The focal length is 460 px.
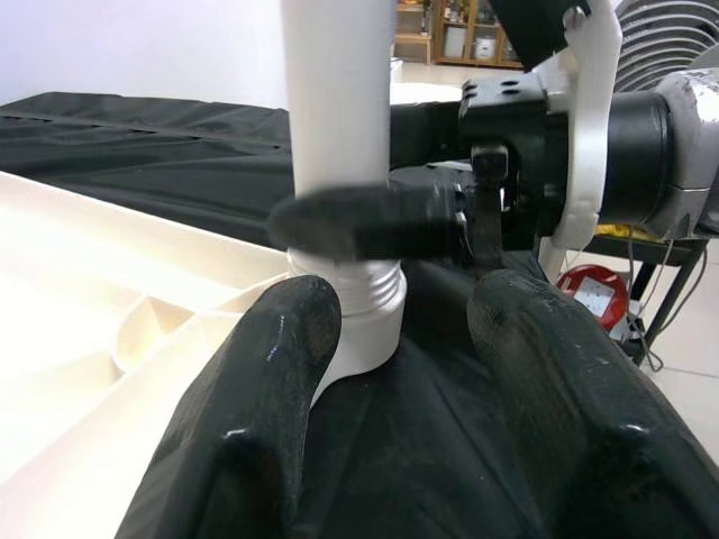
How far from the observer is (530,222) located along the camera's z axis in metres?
0.162

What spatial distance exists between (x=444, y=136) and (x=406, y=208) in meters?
0.045

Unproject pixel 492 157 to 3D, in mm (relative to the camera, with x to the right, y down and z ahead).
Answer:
(43, -36, 149)

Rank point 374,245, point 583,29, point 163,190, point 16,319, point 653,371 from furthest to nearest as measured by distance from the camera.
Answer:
point 653,371, point 163,190, point 16,319, point 374,245, point 583,29

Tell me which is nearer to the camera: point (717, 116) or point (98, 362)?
point (717, 116)

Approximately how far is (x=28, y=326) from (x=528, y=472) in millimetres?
241

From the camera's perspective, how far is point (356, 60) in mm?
152

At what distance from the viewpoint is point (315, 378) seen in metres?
0.086

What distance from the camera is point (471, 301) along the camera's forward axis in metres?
0.100

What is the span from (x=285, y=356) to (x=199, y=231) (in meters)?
0.196

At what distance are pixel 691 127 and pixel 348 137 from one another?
0.368 ft

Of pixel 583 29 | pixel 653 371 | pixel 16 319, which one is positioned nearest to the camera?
pixel 583 29

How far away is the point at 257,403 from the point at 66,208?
0.952ft

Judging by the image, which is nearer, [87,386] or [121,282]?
[87,386]

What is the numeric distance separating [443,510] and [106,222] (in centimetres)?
24.6

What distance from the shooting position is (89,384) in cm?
17.8

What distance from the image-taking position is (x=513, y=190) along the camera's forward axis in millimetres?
158

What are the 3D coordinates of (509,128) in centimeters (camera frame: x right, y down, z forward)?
(4.9, -4.6, 15.0)

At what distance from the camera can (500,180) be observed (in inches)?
5.96

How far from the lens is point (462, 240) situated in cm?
16.1

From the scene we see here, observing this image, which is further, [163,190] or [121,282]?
[163,190]

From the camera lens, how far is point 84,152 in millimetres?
395

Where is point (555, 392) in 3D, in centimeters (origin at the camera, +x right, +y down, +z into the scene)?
(2.7, 1.8, 6.2)
